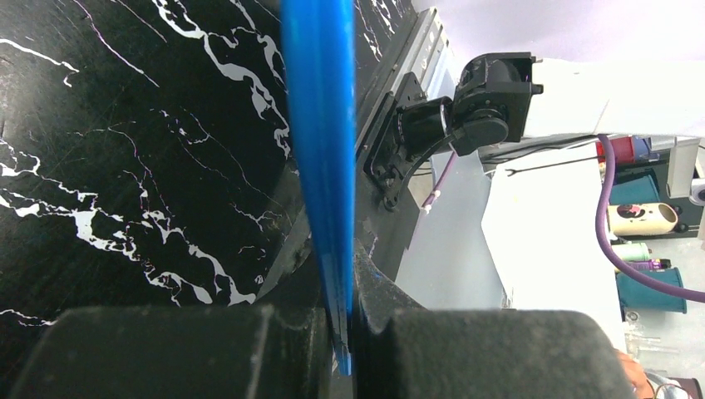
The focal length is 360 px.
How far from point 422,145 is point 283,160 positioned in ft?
0.614

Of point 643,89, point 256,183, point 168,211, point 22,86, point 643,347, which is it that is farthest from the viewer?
point 643,347

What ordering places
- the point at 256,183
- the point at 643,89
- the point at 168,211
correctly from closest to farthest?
the point at 168,211 < the point at 256,183 < the point at 643,89

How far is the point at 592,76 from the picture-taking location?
1.041ft

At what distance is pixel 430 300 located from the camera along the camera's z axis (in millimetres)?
456

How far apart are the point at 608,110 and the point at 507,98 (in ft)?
0.288

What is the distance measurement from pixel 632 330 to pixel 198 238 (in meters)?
2.678

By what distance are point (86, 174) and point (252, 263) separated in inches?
4.26

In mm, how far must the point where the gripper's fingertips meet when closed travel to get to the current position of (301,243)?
138

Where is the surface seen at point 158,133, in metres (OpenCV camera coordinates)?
(-0.105, -0.039, 0.199)

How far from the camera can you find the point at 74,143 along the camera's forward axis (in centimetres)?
16.6

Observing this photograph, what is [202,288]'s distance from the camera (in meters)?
0.209

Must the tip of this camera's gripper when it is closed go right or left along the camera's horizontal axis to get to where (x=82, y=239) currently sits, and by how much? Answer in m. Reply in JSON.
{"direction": "left", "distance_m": 0.119}

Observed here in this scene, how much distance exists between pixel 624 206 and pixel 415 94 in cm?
265.8

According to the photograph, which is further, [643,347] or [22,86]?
[643,347]

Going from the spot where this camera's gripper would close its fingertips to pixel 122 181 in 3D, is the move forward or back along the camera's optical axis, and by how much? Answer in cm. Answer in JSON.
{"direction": "forward", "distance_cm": 3.2}

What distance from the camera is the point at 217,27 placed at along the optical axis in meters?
0.241

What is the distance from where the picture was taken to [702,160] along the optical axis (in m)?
0.647

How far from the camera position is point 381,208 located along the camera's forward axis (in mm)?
383

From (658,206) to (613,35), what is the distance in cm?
243.4

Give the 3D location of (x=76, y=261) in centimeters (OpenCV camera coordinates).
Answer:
(-12.2, 2.7, 16.1)

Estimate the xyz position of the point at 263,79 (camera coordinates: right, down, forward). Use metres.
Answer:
(-0.062, -0.093, 0.270)

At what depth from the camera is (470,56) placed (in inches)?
25.64

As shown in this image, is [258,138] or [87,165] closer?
[87,165]

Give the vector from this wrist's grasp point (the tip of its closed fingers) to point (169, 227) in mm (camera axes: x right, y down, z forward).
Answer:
(-95, -4, 48)

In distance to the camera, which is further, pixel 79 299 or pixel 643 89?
pixel 643 89

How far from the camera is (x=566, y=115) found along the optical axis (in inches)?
12.90
